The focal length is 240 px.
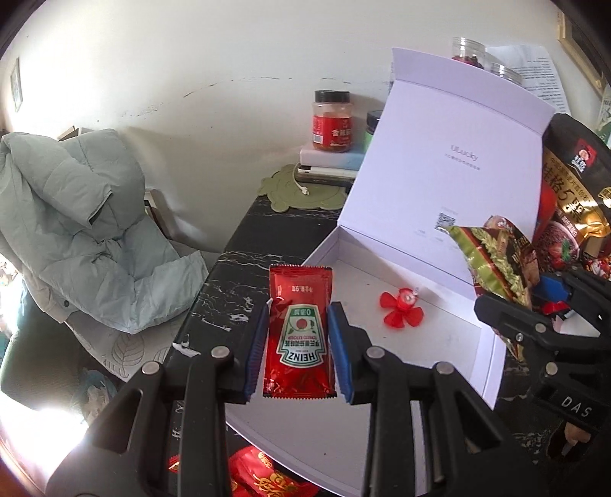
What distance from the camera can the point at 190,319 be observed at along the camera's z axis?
24.4 cm

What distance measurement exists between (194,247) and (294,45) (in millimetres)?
722

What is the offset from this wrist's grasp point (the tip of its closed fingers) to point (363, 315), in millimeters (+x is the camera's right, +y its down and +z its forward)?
(70, 41, 109)

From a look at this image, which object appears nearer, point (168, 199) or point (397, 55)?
point (397, 55)

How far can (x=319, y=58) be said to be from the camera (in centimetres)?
31.9

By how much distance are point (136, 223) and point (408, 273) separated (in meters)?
0.74

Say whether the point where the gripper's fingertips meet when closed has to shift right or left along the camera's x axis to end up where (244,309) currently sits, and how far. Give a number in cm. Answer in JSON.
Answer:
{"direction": "left", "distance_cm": 6.0}

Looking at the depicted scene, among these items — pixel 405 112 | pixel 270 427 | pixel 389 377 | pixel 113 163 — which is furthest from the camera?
pixel 113 163

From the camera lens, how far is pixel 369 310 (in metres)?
0.24

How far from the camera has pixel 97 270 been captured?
16.26 inches

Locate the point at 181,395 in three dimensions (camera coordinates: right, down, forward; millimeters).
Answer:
(-40, 51, 61)

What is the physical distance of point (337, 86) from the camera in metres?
0.35

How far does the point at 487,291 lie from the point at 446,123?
215 mm

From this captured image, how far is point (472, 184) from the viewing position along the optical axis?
19.6 centimetres

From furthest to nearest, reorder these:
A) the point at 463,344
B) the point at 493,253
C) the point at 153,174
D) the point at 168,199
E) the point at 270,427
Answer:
the point at 168,199, the point at 153,174, the point at 463,344, the point at 270,427, the point at 493,253

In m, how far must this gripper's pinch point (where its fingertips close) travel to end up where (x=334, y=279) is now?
0.15

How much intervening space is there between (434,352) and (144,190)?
2.545 ft

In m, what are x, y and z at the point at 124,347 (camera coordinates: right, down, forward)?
(-0.459, 0.270, 0.448)

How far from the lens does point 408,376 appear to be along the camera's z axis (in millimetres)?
66

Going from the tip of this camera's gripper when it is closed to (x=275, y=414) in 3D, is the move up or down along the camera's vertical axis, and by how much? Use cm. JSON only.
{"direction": "down", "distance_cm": 11.7}

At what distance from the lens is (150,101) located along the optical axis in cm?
42.9

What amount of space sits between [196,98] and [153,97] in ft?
0.47

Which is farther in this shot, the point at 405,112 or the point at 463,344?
the point at 405,112

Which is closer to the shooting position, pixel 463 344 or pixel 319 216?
pixel 463 344

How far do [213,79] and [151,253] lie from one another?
50.9 centimetres

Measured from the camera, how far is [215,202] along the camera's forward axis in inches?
24.52

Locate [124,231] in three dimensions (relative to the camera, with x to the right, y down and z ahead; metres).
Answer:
(-0.532, -0.040, 0.574)
